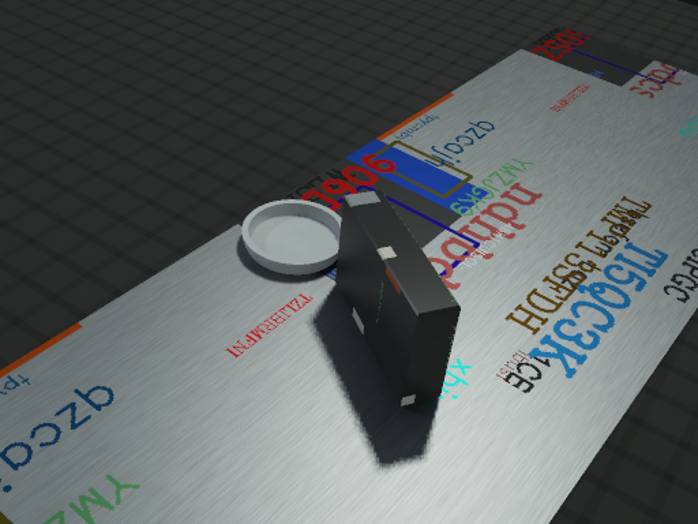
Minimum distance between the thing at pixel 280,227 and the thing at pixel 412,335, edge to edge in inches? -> 0.4
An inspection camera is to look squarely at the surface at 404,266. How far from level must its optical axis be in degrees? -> 90
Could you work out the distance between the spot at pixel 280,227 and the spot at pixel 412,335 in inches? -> 5.5
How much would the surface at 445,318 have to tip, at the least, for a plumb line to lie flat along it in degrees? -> 0
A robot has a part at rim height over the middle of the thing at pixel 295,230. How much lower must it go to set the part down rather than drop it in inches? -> 0.3
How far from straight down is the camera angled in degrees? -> 50
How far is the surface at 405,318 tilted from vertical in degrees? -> 0
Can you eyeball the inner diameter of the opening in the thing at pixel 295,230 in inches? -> 1.9
